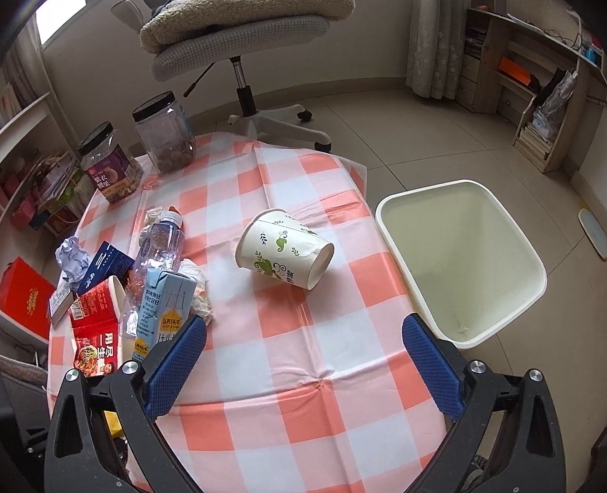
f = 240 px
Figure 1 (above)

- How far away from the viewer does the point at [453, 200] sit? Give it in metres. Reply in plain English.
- I'd estimate 0.334 meters.
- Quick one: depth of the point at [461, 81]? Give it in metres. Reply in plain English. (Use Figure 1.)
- I'd estimate 0.960 meters.
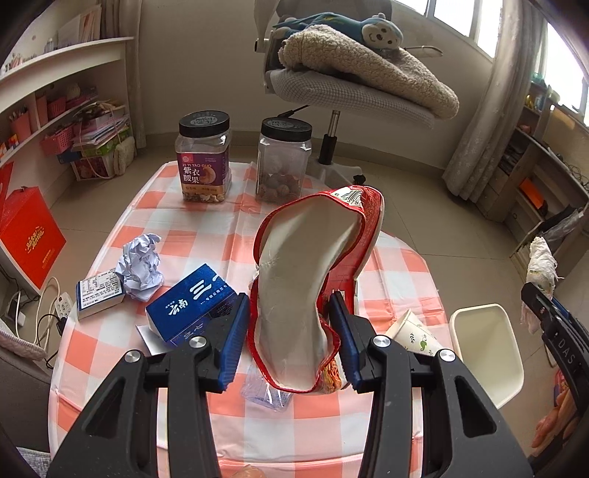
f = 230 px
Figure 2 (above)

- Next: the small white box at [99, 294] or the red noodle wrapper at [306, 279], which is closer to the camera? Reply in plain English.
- The red noodle wrapper is closer to the camera.
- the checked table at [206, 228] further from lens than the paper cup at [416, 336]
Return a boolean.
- true
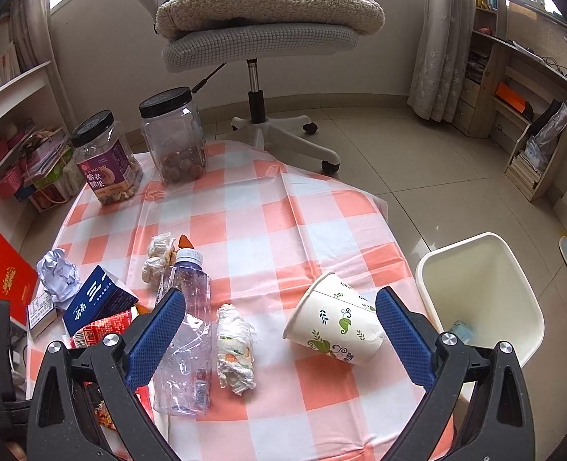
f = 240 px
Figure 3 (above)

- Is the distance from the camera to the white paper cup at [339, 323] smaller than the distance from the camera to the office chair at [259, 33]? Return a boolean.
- true
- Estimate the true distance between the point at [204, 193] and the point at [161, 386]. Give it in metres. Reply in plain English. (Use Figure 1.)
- 0.359 meters
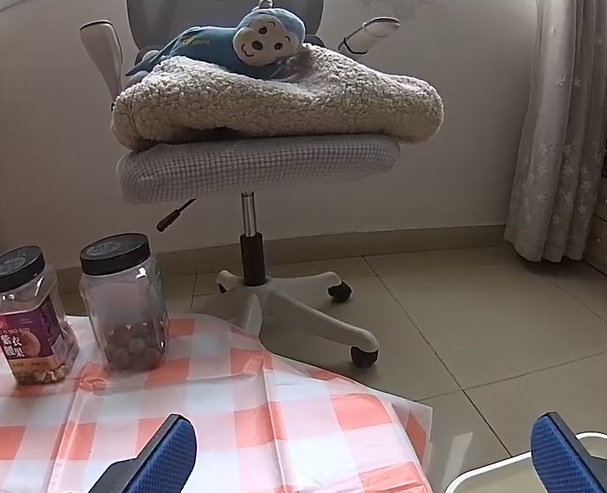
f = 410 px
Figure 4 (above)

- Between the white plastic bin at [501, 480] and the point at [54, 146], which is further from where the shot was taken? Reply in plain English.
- The point at [54, 146] is further.
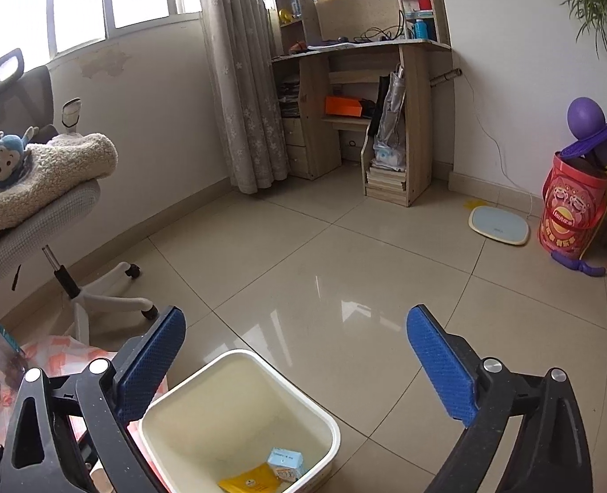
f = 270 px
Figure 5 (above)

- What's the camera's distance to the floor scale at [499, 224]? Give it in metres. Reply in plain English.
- I'd say 0.899 meters.
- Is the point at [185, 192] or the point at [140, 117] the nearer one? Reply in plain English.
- Should be the point at [140, 117].
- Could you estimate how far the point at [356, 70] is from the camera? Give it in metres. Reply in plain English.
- Approximately 1.230 meters.
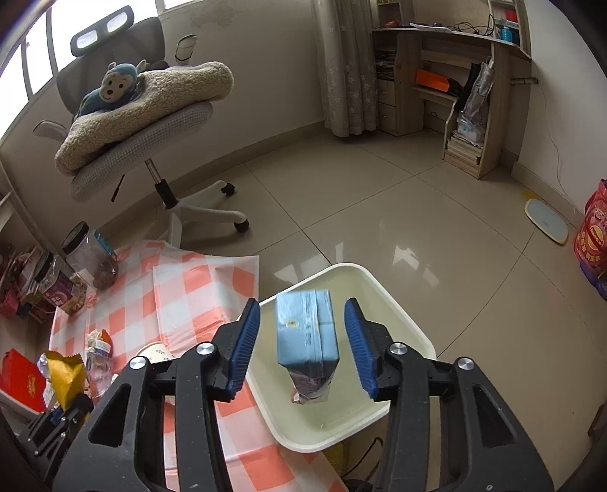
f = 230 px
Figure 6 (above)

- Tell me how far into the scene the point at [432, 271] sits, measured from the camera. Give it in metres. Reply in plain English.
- Its depth is about 0.619 meters.
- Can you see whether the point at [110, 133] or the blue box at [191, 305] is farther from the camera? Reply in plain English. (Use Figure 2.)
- The point at [110, 133].
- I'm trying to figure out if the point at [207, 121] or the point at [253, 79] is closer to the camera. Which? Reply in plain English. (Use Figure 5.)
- I'd say the point at [253, 79].
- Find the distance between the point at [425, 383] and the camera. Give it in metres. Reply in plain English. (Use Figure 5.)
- I'd say 0.533 meters.
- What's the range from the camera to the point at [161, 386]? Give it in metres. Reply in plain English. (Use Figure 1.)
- The depth is 0.064 meters.
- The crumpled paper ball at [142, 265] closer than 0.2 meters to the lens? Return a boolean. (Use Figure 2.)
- false
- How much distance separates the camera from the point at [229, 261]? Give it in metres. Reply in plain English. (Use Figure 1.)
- Depth: 0.288 meters.
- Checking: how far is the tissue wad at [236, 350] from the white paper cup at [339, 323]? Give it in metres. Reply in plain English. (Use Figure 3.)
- Straight line: 0.093 meters.
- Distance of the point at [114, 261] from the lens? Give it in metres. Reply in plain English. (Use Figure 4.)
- Depth: 0.449 meters.
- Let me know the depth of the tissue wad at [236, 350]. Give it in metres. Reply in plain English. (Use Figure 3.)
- Its depth is about 0.187 meters.
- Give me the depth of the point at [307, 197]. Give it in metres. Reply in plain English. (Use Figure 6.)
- Close to 0.949 meters.
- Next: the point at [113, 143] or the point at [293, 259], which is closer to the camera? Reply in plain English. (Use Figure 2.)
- the point at [293, 259]
